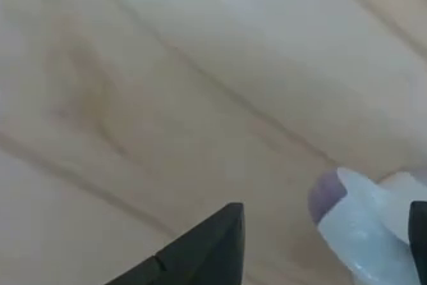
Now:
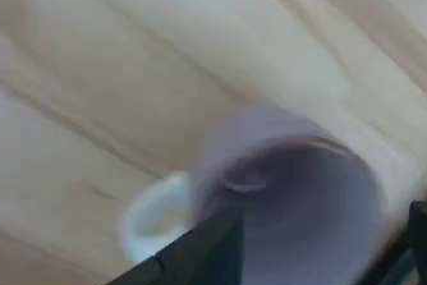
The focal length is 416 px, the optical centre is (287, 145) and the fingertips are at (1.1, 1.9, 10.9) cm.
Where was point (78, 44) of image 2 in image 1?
[170, 131]
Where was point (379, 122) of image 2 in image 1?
out of view
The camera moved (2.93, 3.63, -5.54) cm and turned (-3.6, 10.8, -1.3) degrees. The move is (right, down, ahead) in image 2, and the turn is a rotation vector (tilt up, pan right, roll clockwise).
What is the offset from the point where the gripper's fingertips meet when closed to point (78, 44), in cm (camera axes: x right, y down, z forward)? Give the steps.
Same point in image 1: (170, 131)
Lens distortion: small
With the camera's turn undone = (170, 131) rotated by (3.6, -10.8, 1.3) degrees = (79, 99)
Disparity in y = 99 - 44 = 55 px
Pixels from centre = 99 - 145 = -46 px
Depth = (focal length * move down - pixels from centre * move ahead) / disparity = (416 * 3.63 - (-46) * (-5.54)) / 55 = (1510.08 - 254.84) / 55 = 1255.24 / 55 = 22.8 cm
Right of the camera = (x - centre x) * depth / focal length = (78 - 287) * 22.8 / 416 = -11.5 cm
Down from the camera = (y - centre y) * depth / focal length = (44 - 145) * 22.8 / 416 = -5.5 cm
From the fingertips = (right, down, depth) - fingertips = (-11.5, -5.5, 22.8) - (1.1, 1.9, 10.9) = (-12.6, -7.4, 11.9) cm
Between the fingers? no
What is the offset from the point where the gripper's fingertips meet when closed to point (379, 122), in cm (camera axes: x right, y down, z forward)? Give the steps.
Same point in image 1: out of view, so can't triangulate
Estimated depth ~ 28.8 cm
Right of the camera = (x - centre x) * depth / focal length = (379 - 287) * 28.8 / 416 = 6.4 cm
Down from the camera = (y - centre y) * depth / focal length = (122 - 145) * 28.8 / 416 = -1.6 cm
From the fingertips = (right, down, depth) - fingertips = (6.4, -1.6, 28.8) - (1.1, 1.9, 10.9) = (5.3, -3.5, 17.9) cm
Between the fingers? no
